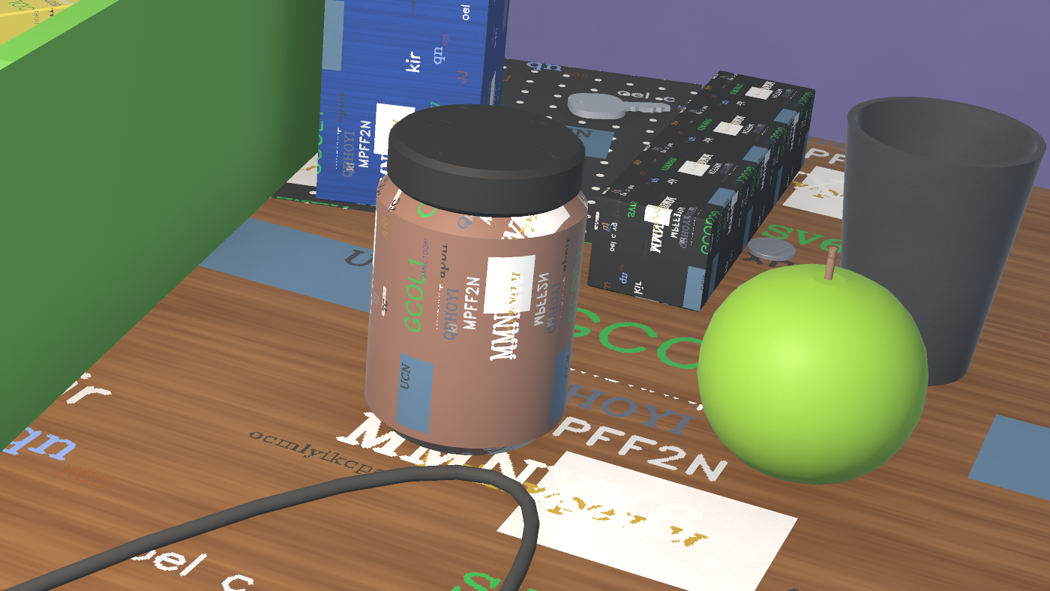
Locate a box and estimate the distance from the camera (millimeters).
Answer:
(700,190), 729 millimeters

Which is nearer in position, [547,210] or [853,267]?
[547,210]

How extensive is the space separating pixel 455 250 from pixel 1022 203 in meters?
0.208

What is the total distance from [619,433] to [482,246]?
0.310 ft

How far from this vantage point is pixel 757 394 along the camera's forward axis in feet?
1.895

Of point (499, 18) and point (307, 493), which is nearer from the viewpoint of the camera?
point (307, 493)

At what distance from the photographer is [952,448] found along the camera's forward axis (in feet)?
2.098

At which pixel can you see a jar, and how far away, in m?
[475,277], 0.574 m

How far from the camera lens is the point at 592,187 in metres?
0.821

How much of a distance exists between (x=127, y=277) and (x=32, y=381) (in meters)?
0.068

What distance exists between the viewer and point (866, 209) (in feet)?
2.158

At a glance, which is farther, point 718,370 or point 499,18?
point 499,18

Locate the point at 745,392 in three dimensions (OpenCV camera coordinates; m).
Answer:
(0.066, 0.029, 0.580)

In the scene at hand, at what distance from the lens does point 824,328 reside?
57.4cm

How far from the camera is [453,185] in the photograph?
56.6 centimetres

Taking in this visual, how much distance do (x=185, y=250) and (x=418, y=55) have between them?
124 mm

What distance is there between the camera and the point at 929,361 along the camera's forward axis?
0.674 metres

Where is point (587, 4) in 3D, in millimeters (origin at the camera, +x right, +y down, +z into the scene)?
(41, -193, 1271)

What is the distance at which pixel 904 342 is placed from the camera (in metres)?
0.583
